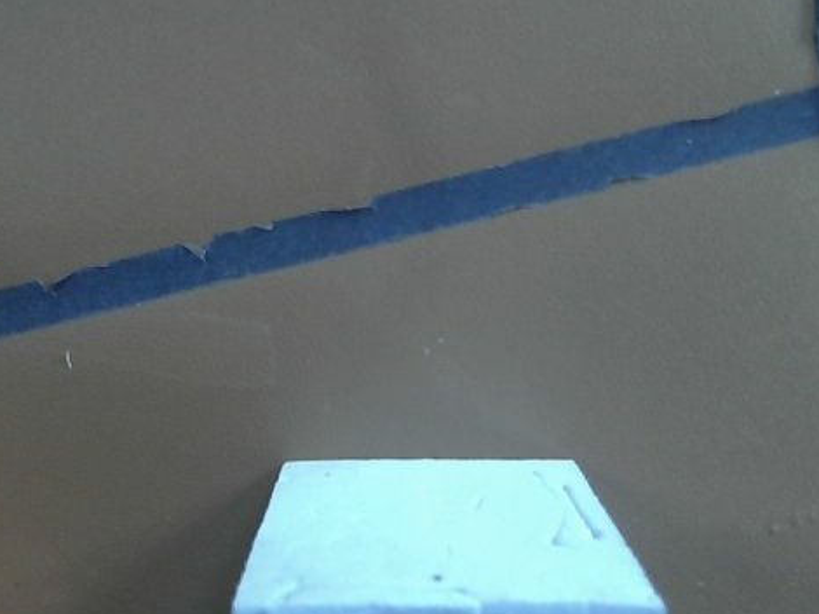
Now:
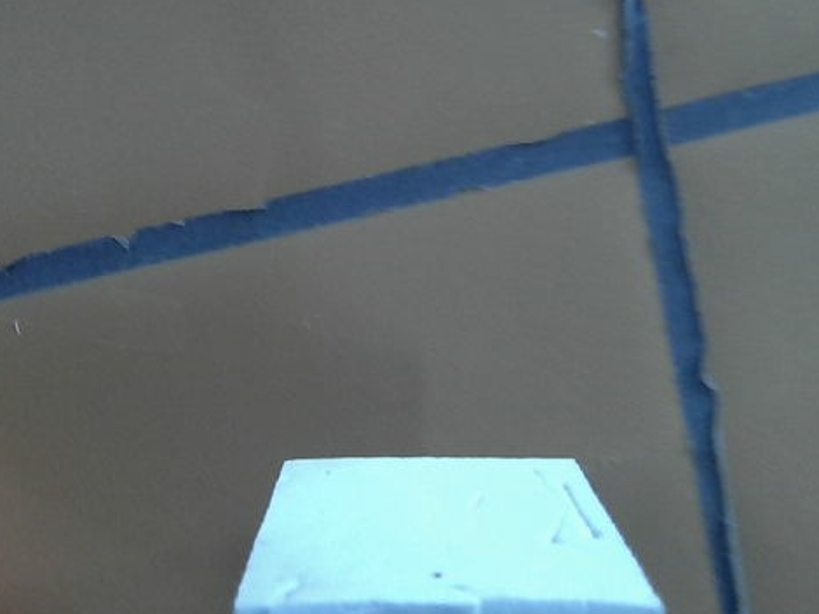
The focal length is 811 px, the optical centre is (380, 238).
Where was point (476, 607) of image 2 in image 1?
moved
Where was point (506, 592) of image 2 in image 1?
moved
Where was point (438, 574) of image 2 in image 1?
moved
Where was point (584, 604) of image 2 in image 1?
moved
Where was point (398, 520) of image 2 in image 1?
moved
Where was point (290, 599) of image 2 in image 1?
moved
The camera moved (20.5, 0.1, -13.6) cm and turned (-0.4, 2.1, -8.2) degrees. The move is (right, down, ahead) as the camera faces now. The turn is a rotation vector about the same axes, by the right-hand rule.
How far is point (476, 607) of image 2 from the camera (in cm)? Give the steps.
In image 1: it moved, so can't triangulate
Depth by eye ≈ 11.8 cm
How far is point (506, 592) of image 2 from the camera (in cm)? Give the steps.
In image 1: it moved, so can't triangulate
Depth by eye ≈ 12.0 cm
